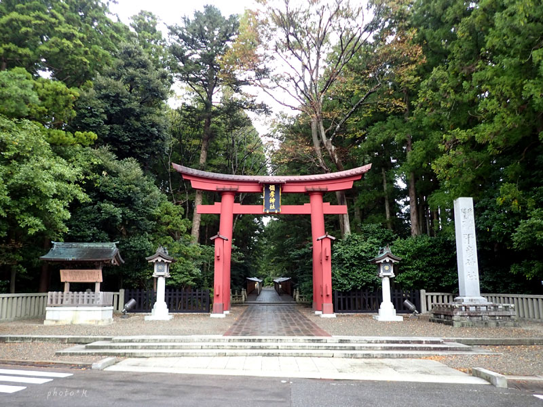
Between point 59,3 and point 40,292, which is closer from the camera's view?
point 40,292

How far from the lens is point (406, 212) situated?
22406 millimetres

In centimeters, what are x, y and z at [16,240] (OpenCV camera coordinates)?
(-955, 139, 1377)

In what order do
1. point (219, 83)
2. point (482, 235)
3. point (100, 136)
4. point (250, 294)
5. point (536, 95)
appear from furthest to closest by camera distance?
1. point (250, 294)
2. point (219, 83)
3. point (100, 136)
4. point (482, 235)
5. point (536, 95)

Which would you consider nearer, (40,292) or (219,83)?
(40,292)

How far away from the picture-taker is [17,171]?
11.5 m

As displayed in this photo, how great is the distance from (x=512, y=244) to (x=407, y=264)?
13.4 feet

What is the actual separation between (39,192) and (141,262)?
5.88 meters

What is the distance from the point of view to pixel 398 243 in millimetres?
16172

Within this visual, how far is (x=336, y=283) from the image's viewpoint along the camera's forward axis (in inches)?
616

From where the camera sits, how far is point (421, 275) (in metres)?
15.3

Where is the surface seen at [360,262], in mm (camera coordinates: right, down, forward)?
(3879, 2581, 15961)

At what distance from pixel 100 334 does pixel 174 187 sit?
15.9m

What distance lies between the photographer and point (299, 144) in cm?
2034

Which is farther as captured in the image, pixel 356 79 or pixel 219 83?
pixel 219 83

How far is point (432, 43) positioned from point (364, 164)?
674cm

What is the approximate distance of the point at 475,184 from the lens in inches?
559

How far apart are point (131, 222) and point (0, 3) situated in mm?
11844

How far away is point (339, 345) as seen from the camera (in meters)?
7.63

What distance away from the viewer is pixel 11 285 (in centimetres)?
1451

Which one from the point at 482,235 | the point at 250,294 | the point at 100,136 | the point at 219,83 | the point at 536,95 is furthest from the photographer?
the point at 250,294

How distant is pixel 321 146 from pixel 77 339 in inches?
657

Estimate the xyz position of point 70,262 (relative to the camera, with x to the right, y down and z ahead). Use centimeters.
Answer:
(-707, 209, 1295)
